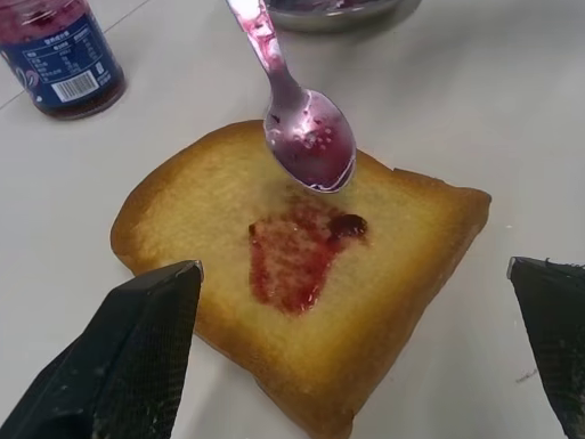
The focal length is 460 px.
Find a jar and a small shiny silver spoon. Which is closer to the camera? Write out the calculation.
Jar: at (32, 13), depth ≈ 23.4 cm
Small shiny silver spoon: at (309, 135), depth ≈ 14.8 cm
Compare the depths: 14.8 < 23.4
Closer to the camera: small shiny silver spoon
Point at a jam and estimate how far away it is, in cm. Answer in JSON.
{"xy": [295, 243], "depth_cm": 17.4}
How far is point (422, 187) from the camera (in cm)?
18.6
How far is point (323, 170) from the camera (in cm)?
15.0
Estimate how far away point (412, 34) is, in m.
0.297
